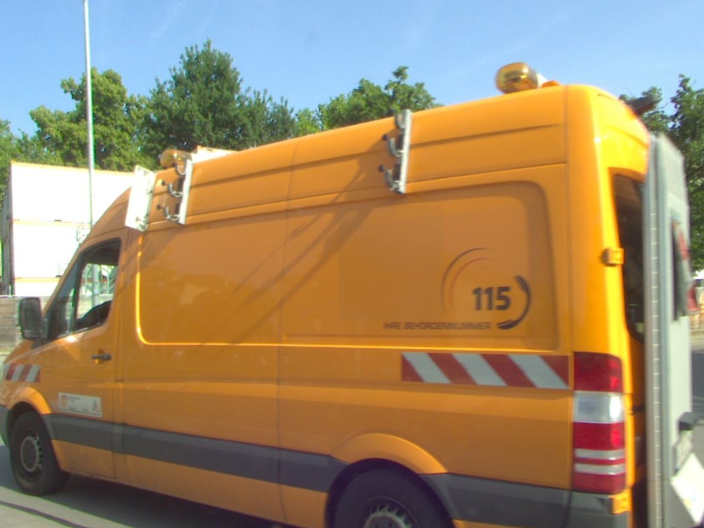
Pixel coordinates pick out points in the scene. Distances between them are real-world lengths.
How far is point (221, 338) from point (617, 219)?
242 cm

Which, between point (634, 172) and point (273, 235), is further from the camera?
point (273, 235)

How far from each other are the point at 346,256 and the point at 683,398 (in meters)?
1.78

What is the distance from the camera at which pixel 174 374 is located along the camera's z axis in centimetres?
407

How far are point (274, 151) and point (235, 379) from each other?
1.39 m

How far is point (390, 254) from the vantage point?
3.22 m

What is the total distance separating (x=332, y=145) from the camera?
11.9ft

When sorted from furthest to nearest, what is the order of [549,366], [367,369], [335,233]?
[335,233] → [367,369] → [549,366]

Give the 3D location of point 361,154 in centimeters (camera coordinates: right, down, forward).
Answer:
(5, -58, 346)

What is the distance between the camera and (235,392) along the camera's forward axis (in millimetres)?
3740

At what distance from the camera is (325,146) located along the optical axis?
12.0ft

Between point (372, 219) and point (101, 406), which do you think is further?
point (101, 406)

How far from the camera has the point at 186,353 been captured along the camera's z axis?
4.03m

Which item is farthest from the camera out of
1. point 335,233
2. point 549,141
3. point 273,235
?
point 273,235

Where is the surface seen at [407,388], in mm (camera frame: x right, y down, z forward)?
(279, 597, 3030)

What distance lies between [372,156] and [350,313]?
32.9 inches

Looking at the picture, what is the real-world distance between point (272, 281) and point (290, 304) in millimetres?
204

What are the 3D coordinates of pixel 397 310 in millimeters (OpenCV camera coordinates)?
(234, 234, 3146)

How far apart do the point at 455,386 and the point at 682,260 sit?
1096 millimetres

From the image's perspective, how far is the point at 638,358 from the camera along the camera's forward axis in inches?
97.9

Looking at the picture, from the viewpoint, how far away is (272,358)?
358 centimetres

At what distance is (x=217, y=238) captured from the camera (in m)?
4.05
